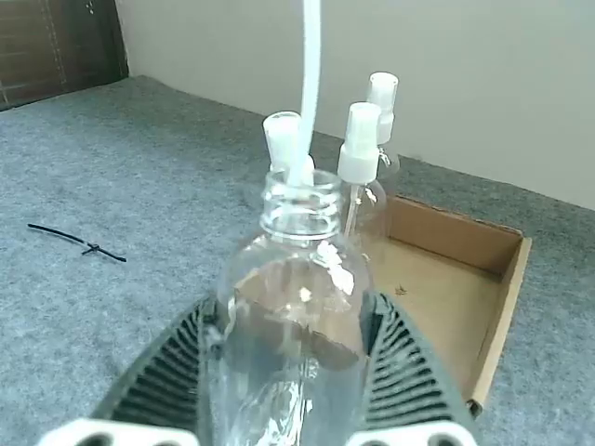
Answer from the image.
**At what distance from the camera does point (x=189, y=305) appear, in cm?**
Estimated at 29.6 centimetres.

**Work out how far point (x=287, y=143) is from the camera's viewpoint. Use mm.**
The depth is 194 millimetres.

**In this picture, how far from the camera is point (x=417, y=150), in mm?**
Roughly 489 millimetres from the viewpoint.

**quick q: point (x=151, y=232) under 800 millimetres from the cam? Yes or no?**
yes

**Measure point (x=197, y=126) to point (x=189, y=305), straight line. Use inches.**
It comes to 12.8 inches.

